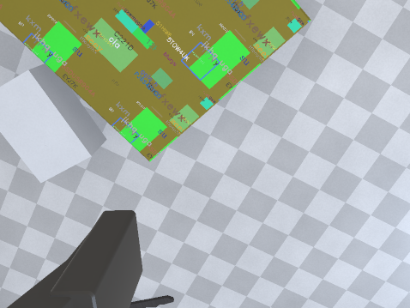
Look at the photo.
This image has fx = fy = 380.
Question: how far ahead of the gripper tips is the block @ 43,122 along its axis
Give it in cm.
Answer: 6.8 cm in the pointing direction.

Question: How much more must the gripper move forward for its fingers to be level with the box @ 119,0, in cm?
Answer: 6.4 cm ahead.

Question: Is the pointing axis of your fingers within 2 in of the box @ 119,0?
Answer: no

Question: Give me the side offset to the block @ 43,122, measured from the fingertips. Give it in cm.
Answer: From here, 10.5 cm to the left.

